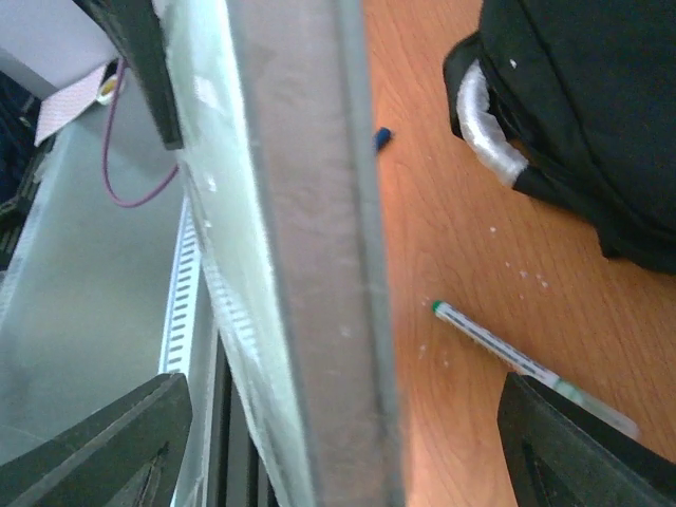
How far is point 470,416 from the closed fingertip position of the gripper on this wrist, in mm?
201

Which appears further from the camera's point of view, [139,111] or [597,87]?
[139,111]

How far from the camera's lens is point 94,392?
43.2 centimetres

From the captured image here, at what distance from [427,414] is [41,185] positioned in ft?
2.572

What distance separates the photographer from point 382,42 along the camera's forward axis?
18.47 inches

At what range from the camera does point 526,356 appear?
0.257 m

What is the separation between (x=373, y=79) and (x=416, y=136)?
0.107 meters

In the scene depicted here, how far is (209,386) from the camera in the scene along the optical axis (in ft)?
1.209

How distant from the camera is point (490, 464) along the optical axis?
0.811 feet

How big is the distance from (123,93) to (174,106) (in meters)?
0.761

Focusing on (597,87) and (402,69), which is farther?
(402,69)

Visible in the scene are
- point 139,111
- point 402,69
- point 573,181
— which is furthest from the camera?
point 139,111

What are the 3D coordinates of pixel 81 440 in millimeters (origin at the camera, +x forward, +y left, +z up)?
(62, 39, -29)

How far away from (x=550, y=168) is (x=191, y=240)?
0.372 m

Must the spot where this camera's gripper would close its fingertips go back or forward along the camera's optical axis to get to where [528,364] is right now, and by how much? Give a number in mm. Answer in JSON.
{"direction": "forward", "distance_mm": 157}

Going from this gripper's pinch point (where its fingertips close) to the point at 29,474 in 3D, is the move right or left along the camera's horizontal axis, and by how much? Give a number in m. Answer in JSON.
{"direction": "left", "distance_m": 0.042}

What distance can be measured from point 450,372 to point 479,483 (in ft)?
0.221

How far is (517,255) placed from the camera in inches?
11.66

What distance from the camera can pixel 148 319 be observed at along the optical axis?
44.6 centimetres

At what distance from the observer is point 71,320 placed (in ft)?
1.674

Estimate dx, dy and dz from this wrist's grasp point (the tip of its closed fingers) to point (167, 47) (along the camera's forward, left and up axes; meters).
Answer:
(0.018, 0.048, 0.091)

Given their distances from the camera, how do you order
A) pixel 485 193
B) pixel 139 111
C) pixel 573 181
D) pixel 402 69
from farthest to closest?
pixel 139 111, pixel 402 69, pixel 485 193, pixel 573 181

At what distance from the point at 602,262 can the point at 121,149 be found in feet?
2.189

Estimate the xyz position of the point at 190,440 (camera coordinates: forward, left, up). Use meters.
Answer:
(0.353, 0.127, -0.162)

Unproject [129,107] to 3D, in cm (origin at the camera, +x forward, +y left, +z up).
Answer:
(71.2, 36.3, 25.3)

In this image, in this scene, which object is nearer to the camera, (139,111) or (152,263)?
(152,263)

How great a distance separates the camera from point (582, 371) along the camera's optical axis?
24.7 centimetres
